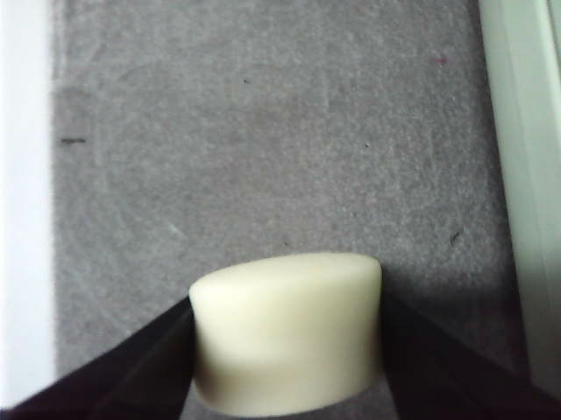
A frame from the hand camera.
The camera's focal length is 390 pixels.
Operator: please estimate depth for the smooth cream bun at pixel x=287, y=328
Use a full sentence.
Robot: Relative to the camera, the smooth cream bun at pixel x=287, y=328 sits at a depth of 9.2 cm.
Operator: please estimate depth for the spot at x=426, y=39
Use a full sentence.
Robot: Relative to the camera, the spot at x=426, y=39 sits at a depth of 15.5 cm.
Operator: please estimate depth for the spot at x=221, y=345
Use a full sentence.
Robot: Relative to the camera, the spot at x=221, y=345 sits at a depth of 9.5 cm.
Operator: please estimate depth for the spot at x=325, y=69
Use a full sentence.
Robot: Relative to the camera, the spot at x=325, y=69 sits at a depth of 15.2 cm.
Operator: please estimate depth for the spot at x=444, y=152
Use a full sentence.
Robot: Relative to the camera, the spot at x=444, y=152 sits at a depth of 14.9 cm.
